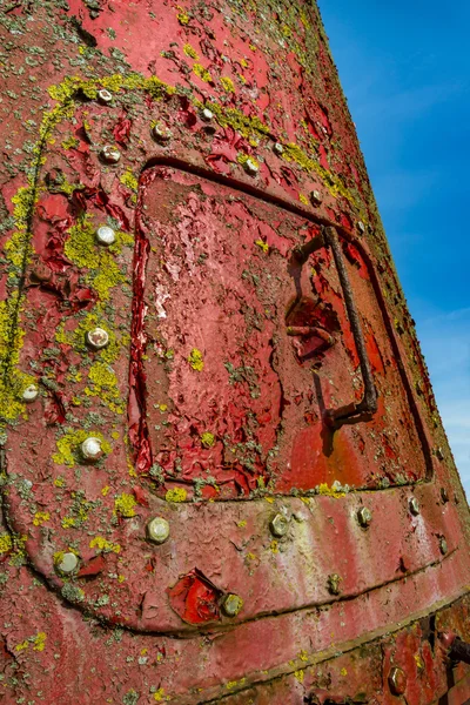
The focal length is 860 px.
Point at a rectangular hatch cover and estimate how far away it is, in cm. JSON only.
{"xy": [259, 350], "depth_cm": 99.3}
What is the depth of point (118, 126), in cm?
97.5
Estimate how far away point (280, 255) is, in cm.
106.6
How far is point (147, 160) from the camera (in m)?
0.981
